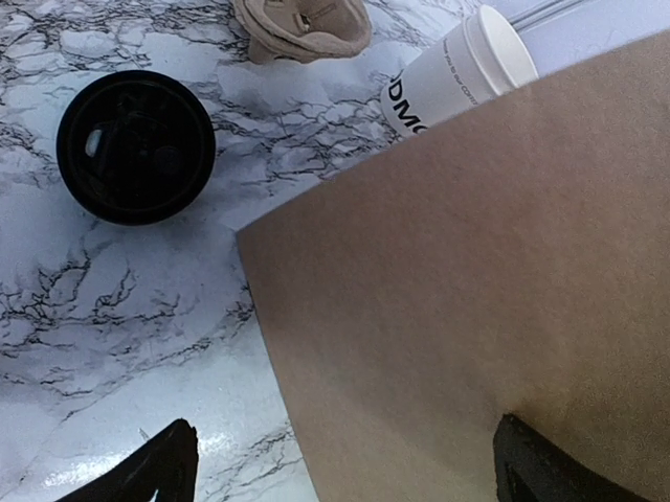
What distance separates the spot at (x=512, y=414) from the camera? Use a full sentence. Relative to the camera, the spot at (x=512, y=414) sits at a depth of 3.4 in.
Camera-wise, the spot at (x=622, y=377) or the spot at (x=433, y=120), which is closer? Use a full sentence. Out of the spot at (x=622, y=377) and the spot at (x=433, y=120), closest to the camera is the spot at (x=622, y=377).
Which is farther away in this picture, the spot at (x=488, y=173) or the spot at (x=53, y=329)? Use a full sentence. Out of the spot at (x=488, y=173) and the spot at (x=53, y=329), the one further from the camera is the spot at (x=53, y=329).
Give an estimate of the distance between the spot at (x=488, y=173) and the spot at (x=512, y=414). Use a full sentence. The 3D distance between the spot at (x=488, y=173) and the spot at (x=512, y=414) comes to 2.7 in.
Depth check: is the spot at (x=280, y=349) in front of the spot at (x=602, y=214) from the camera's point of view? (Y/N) N
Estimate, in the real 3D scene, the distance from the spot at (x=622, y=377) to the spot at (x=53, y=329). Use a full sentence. The spot at (x=53, y=329) lies at a distance from the spot at (x=622, y=377) of about 9.1 in.
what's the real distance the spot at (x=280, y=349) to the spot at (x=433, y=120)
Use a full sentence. The vector from the spot at (x=280, y=349) to the spot at (x=433, y=120) has a length of 8.6 in.
